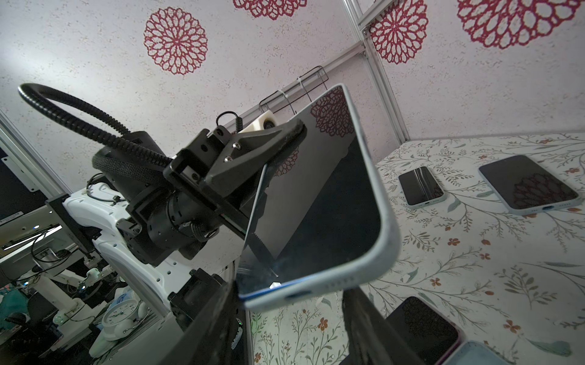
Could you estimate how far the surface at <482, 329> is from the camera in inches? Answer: 9 in
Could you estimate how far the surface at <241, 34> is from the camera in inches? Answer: 25 in
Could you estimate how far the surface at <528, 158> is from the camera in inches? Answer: 15 in
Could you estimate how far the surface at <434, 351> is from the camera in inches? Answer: 9 in
